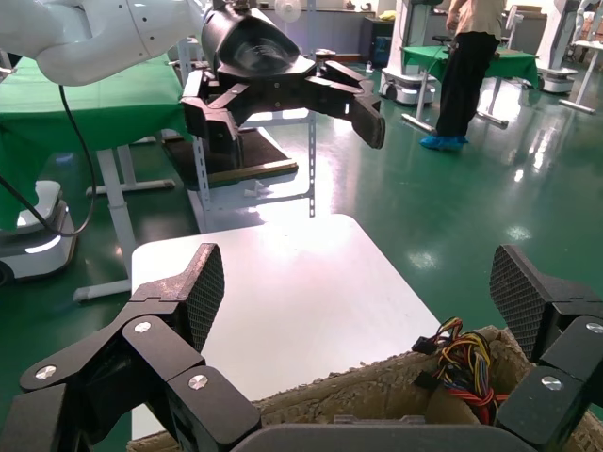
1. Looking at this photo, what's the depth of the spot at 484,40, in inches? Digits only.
119.3
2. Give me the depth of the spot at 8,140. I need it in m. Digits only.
1.238
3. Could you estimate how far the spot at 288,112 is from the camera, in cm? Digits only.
173.0
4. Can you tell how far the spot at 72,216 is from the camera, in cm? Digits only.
231.1
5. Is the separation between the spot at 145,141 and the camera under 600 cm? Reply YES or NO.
YES
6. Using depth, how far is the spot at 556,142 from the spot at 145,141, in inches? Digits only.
142.9
